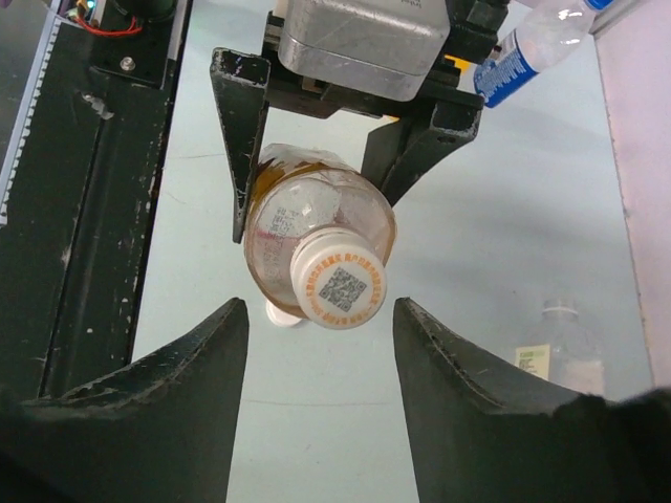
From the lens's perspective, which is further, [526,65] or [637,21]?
[637,21]

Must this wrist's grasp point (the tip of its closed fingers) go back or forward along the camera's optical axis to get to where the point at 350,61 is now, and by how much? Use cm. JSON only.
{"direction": "back", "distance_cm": 2.8}

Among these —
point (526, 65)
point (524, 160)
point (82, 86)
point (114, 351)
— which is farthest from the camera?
point (524, 160)

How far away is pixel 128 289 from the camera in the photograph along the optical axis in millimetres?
410

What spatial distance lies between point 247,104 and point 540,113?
2.220ft

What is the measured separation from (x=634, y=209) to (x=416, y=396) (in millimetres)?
803

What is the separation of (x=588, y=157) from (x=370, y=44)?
2.478 feet

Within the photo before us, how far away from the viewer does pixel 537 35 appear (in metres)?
0.499

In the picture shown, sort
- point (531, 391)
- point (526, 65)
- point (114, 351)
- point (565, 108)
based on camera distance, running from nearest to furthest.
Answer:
point (531, 391)
point (114, 351)
point (526, 65)
point (565, 108)

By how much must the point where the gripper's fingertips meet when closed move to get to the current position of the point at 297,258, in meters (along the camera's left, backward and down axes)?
(0.007, -0.001, -0.016)

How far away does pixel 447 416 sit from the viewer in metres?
0.080

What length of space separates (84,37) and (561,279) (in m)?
0.661

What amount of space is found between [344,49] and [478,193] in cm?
54.1

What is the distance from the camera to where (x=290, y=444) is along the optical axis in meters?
0.435

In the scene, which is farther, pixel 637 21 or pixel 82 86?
pixel 637 21

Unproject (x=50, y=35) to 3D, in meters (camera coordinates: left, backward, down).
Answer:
(0.286, -0.440, -0.218)

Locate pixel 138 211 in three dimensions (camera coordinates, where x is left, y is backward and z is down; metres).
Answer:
(0.191, -0.432, -0.039)

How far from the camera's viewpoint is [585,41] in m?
0.839

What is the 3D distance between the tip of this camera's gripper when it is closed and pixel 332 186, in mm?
56

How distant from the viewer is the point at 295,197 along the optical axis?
0.592 feet

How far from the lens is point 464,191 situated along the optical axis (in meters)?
0.613

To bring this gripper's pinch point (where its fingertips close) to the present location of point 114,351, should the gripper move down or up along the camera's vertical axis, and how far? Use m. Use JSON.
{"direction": "down", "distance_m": 0.071}

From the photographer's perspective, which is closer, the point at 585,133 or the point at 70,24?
the point at 70,24

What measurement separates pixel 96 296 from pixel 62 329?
0.128 feet

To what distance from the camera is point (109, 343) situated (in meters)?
0.392

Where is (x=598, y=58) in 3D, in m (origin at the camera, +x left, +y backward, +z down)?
(-0.489, -0.849, -0.361)

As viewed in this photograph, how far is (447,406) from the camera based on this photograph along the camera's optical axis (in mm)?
80
